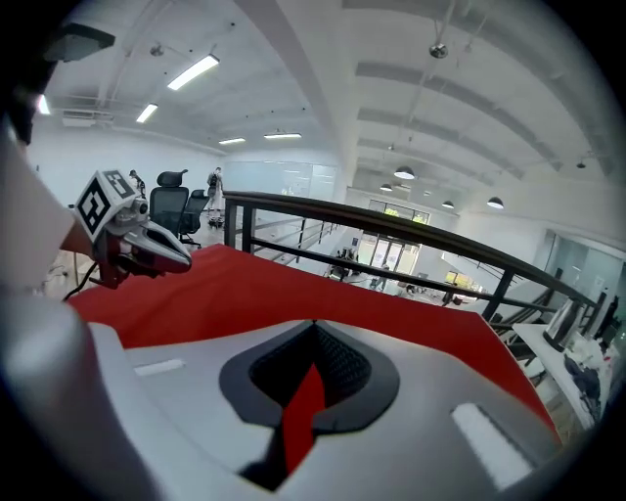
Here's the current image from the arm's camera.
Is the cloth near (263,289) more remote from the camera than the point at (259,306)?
Yes.
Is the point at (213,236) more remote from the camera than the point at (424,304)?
Yes.
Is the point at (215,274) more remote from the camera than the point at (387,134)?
No.
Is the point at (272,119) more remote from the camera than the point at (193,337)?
Yes.
